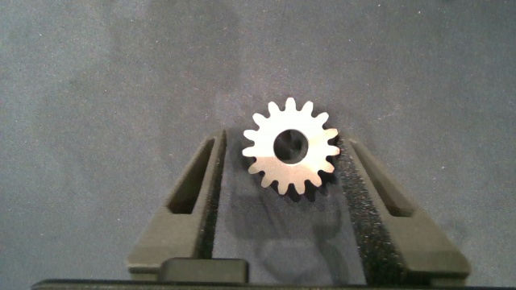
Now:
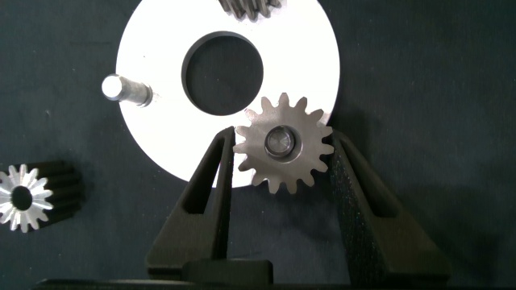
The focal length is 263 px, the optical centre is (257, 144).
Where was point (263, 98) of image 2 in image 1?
moved
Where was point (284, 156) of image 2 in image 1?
moved
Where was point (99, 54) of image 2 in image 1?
out of view
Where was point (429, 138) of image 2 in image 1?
out of view
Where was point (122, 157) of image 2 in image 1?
out of view
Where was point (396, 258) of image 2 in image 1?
on the gripper
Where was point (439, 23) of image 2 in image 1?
out of view
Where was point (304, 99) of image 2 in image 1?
moved
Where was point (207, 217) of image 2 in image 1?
on the gripper
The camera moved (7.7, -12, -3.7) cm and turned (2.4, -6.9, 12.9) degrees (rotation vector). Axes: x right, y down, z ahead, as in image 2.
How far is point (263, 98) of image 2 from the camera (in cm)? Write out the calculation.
Same point in image 1: it moved, so can't triangulate
Depth by eye ≈ 10.8 cm
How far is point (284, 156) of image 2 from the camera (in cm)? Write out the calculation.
Same point in image 1: it moved, so can't triangulate
Depth by eye ≈ 11.2 cm
